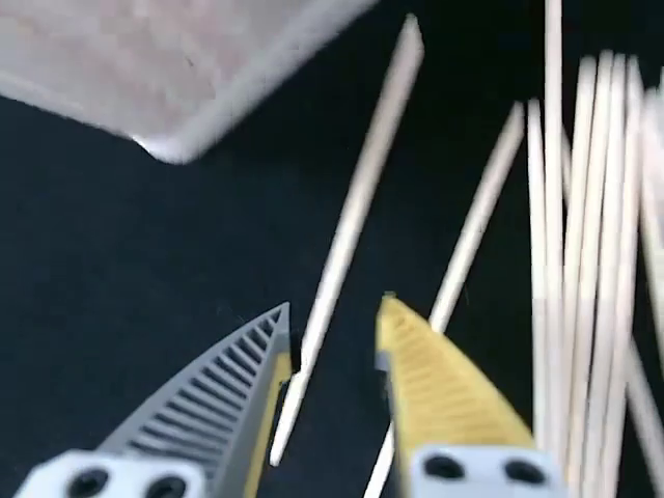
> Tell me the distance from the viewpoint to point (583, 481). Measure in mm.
About 183 mm.
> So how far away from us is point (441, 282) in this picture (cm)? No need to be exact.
About 19 cm.
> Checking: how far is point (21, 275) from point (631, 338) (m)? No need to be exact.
About 0.26 m.
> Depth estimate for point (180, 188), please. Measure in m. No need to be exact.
About 0.20 m.
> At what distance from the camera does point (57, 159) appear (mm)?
About 212 mm.
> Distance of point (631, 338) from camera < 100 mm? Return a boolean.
False
